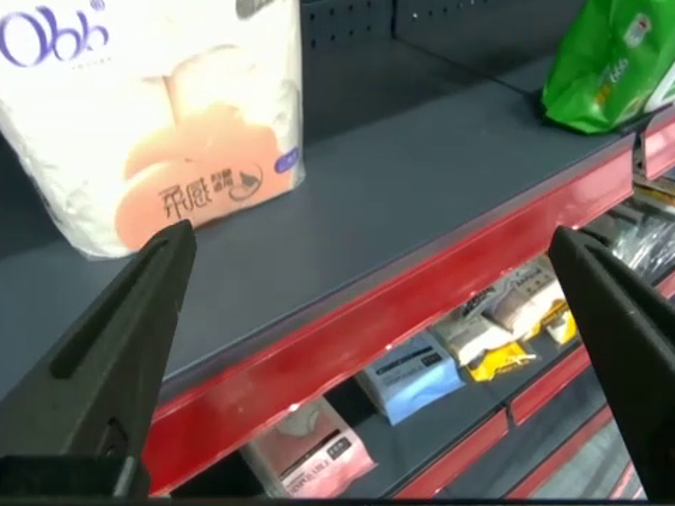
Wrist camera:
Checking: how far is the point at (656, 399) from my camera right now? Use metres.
0.083 m.
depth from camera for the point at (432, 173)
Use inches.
13.2 in.
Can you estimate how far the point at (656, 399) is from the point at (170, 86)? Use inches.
9.3 in.
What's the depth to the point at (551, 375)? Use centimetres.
71.2 cm.
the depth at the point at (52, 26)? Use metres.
0.194 m.
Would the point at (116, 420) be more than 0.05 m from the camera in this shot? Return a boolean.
True
